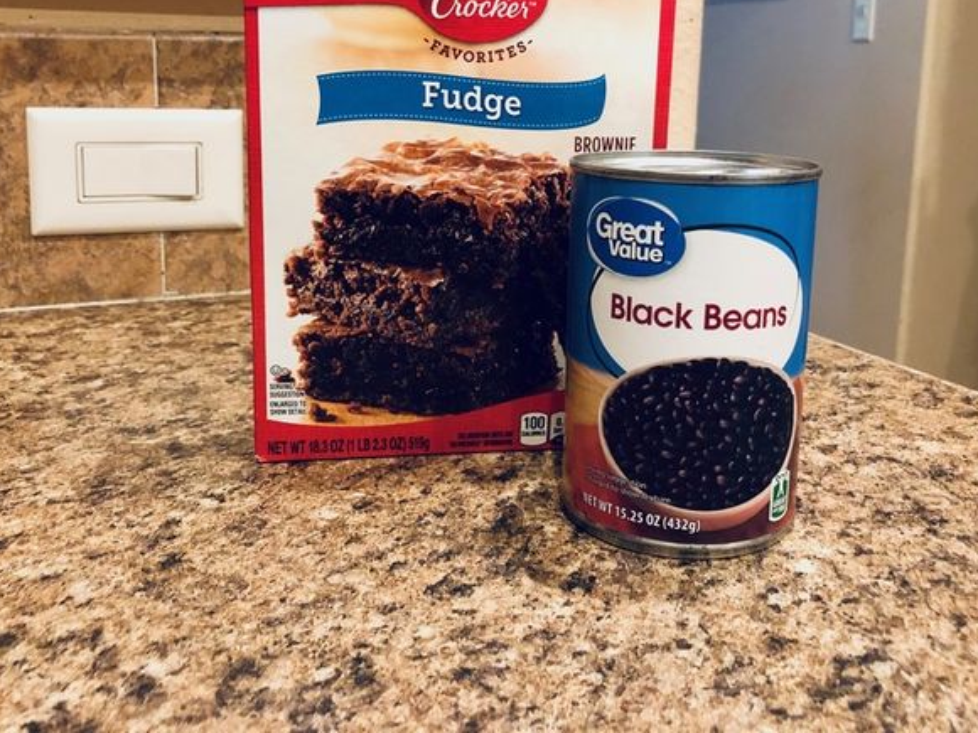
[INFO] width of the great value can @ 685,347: 0.072m
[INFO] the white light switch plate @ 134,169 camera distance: 0.764m
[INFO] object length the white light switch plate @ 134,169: 0.102m
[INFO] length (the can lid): 0.080m
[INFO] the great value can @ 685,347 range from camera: 0.485m
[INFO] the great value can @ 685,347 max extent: 0.123m
